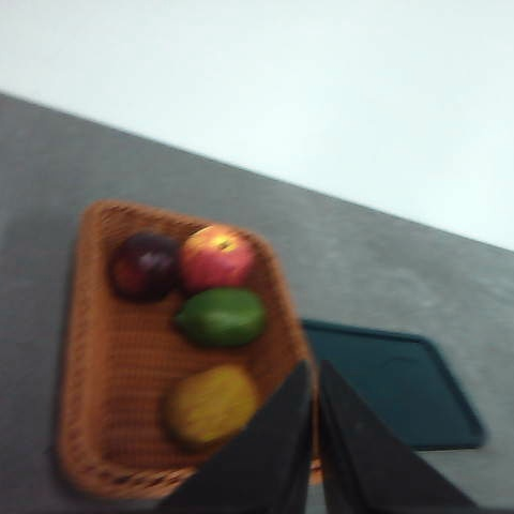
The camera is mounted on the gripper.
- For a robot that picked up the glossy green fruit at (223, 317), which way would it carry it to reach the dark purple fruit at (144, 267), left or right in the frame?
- Left.
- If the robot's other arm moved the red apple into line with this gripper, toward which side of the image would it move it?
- Right.
